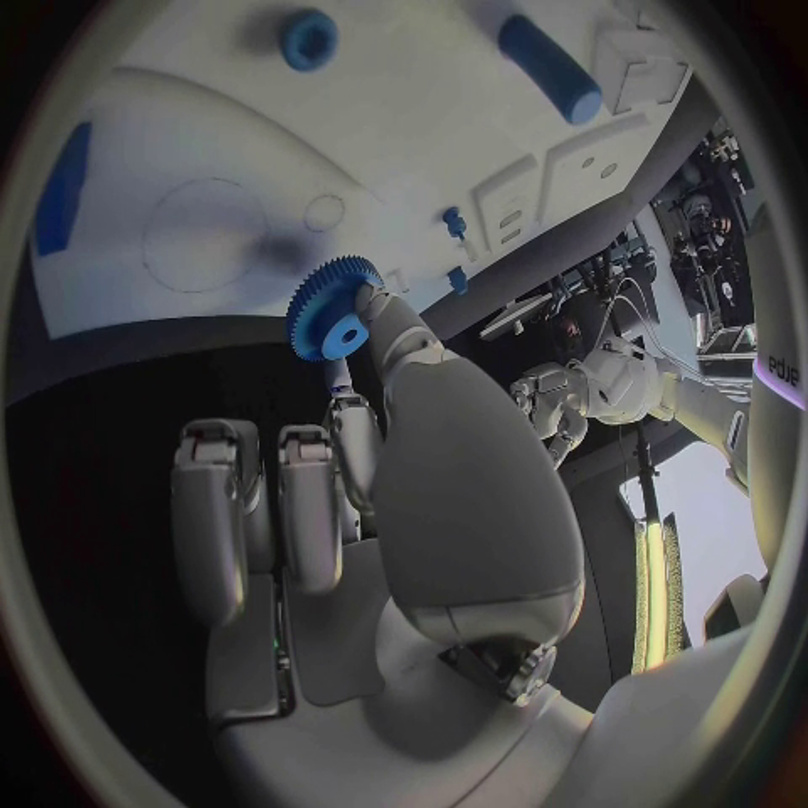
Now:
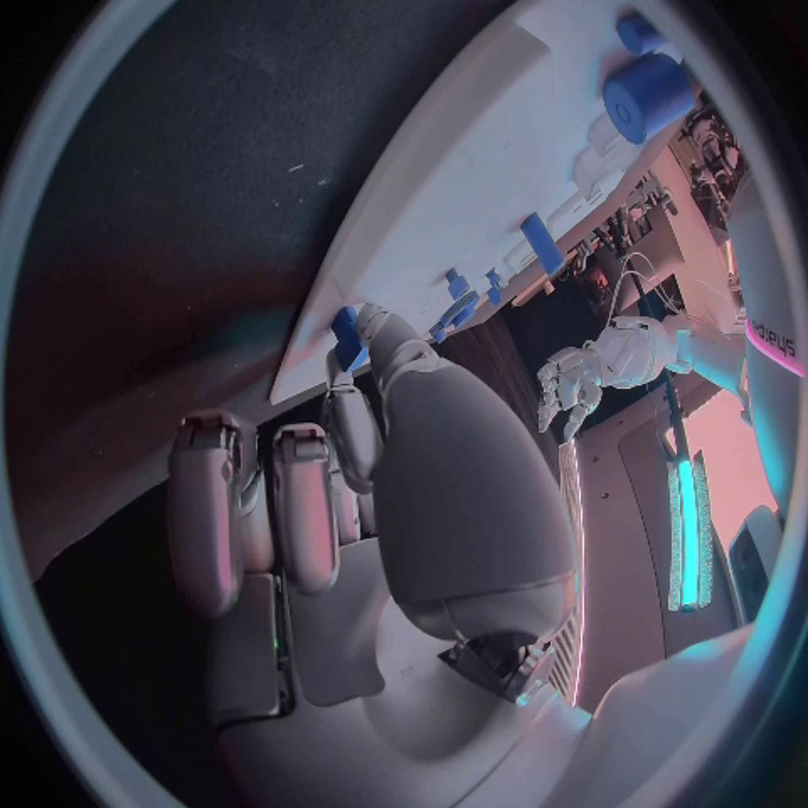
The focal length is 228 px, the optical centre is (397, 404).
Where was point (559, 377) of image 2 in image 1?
[536, 398]
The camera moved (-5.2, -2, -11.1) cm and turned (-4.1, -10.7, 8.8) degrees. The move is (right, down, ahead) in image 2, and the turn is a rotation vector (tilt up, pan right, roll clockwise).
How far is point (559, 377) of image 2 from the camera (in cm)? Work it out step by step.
Same point in image 1: (536, 398)
Lens distortion: too large to triangulate
Estimated depth ~ 35.1 cm
